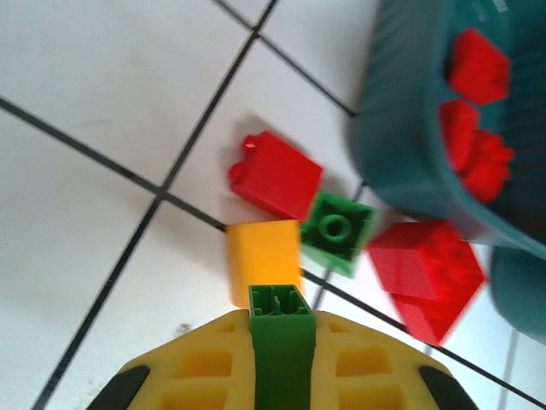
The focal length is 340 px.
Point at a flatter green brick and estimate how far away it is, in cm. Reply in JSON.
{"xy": [336, 230], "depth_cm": 17.0}
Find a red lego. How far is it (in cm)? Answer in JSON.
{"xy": [275, 177], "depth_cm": 16.0}
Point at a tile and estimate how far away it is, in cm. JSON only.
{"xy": [122, 74], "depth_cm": 14.5}
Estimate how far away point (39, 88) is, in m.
0.13
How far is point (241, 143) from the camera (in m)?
0.17
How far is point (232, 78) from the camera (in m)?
0.17
